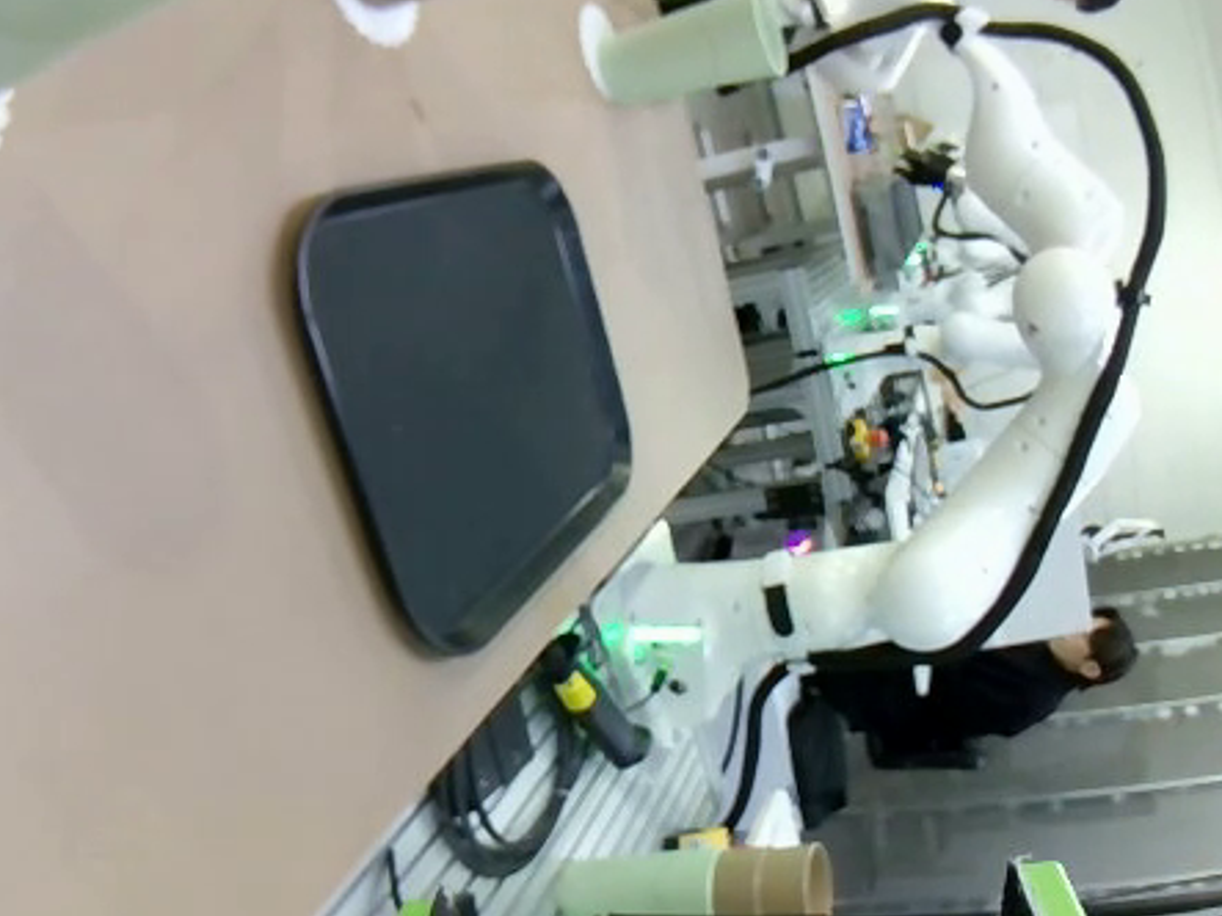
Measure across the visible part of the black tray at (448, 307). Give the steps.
Actual size ≈ 26.6 cm
Opposite edges: (414, 182), (525, 601)
Apparent size = √((525 - 414)² + (601 - 182)²) = 433 px
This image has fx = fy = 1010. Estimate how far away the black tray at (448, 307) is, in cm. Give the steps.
Depth = focal length × actual size / apparent size = 1010 × 26.6 / 433 = 62.0 cm
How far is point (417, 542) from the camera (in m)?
0.543
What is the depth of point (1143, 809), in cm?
363.6
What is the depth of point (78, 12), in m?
0.203
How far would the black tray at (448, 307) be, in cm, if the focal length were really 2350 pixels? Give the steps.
Depth = focal length × actual size / apparent size = 2350 × 26.6 / 433 = 144.4 cm
